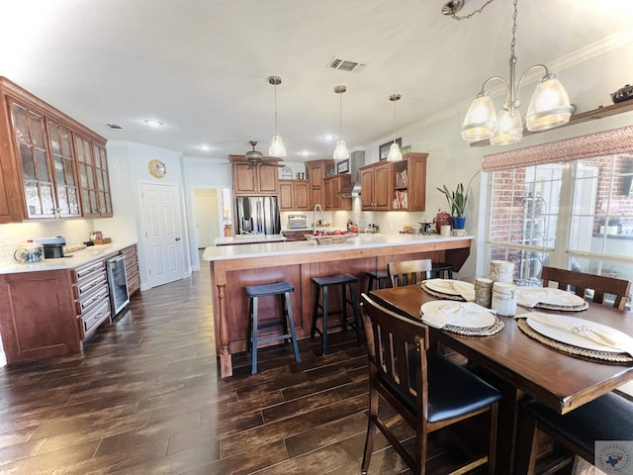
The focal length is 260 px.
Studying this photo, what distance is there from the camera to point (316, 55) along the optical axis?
218 centimetres

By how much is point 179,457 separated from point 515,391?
1.82 meters

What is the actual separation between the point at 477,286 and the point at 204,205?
924 centimetres

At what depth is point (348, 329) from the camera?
3.06 m

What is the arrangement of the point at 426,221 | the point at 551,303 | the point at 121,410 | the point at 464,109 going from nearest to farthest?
the point at 551,303 < the point at 121,410 < the point at 464,109 < the point at 426,221

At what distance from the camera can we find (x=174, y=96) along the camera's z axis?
9.44 ft

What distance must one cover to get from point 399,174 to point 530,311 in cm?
310

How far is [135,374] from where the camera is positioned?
229 cm

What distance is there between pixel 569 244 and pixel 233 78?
3.55m

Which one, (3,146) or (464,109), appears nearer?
(3,146)

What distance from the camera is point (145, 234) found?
492 cm

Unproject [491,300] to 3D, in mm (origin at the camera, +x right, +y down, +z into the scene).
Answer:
(1003, 361, 1519)

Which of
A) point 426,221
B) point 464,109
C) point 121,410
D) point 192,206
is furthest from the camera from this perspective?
point 192,206

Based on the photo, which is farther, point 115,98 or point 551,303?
point 115,98

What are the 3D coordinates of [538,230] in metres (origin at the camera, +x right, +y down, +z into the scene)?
(2.34, -0.08, 2.79)

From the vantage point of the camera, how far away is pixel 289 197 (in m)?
6.54

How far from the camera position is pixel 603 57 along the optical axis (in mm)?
2125

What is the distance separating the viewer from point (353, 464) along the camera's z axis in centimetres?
145

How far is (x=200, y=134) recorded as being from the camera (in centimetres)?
432

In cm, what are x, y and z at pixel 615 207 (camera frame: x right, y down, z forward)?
(248, -25, 219)

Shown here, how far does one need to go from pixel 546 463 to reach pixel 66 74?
4491 mm

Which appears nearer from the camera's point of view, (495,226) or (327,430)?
(327,430)

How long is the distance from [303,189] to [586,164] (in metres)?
5.13
